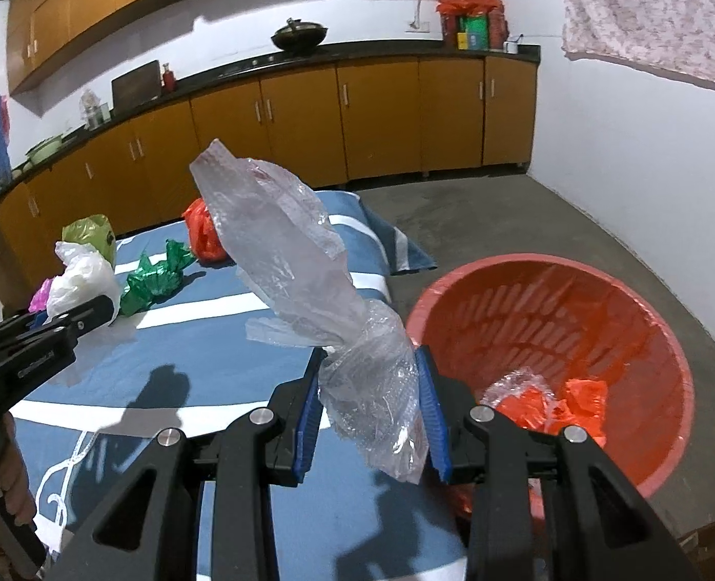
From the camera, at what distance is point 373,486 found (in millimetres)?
157

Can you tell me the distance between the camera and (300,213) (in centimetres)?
9.0

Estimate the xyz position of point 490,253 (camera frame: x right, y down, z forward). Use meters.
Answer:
(0.514, -0.139, 1.146)

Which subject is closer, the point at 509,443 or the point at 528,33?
the point at 509,443

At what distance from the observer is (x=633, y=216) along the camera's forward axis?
97.2 cm

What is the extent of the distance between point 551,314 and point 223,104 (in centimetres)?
159.2

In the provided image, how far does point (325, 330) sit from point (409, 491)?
0.123 metres

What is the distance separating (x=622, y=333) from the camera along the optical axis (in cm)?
25.4

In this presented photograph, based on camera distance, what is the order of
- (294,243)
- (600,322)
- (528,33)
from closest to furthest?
(294,243), (600,322), (528,33)

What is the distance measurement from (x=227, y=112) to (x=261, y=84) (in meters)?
0.218

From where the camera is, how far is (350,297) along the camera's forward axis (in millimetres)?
104

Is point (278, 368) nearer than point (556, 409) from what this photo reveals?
Yes

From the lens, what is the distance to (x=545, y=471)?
5.8cm

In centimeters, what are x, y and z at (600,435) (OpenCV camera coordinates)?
(25.2, 15.7, 23.3)

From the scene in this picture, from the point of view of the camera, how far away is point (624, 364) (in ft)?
0.816

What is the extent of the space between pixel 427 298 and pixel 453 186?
61.85 inches

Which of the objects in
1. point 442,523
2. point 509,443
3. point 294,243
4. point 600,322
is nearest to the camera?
point 509,443

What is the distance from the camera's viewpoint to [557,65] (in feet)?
3.632

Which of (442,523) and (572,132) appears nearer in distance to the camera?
(442,523)

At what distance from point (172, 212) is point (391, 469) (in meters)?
1.877

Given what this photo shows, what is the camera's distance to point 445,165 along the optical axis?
5.390 feet

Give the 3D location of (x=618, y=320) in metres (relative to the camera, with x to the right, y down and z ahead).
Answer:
(0.284, 0.037, 0.258)

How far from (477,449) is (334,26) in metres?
2.196
